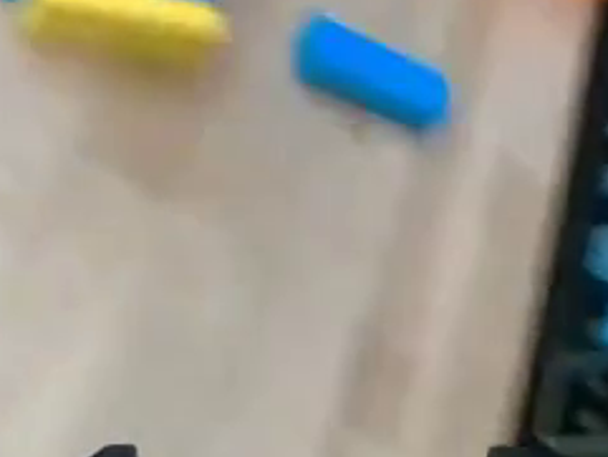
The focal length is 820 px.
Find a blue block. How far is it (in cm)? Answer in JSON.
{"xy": [351, 66], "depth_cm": 35.5}
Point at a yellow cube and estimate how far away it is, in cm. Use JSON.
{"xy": [150, 23], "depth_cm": 29.9}
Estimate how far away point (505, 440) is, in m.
0.371
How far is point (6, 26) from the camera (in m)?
0.295
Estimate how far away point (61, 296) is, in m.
0.282
